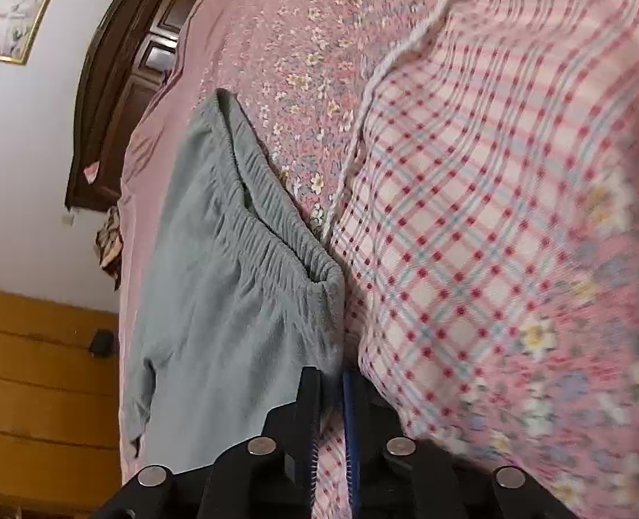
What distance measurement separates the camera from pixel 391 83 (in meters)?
0.139

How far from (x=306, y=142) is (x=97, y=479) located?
2167 millimetres

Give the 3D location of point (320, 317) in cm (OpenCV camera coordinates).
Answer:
(0.1, 2.2, 13.6)

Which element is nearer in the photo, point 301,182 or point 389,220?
point 389,220

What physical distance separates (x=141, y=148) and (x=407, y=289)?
1673mm

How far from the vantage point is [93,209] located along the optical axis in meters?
1.968

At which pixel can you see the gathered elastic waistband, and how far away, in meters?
[270,245], 0.182 meters

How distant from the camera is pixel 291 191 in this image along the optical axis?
193 mm

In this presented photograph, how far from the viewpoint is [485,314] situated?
0.306 feet

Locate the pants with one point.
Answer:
(218, 303)

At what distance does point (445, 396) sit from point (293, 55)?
0.242m

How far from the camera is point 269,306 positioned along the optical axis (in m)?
0.176

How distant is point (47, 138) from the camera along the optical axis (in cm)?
159.3

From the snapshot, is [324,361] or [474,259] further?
[324,361]

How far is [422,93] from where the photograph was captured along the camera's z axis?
12.9 centimetres

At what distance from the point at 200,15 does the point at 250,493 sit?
163.2cm

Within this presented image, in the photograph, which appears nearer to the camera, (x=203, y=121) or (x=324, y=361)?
(x=324, y=361)

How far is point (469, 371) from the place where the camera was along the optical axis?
9.1 centimetres

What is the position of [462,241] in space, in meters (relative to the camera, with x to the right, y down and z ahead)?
(0.043, -0.006, 0.102)
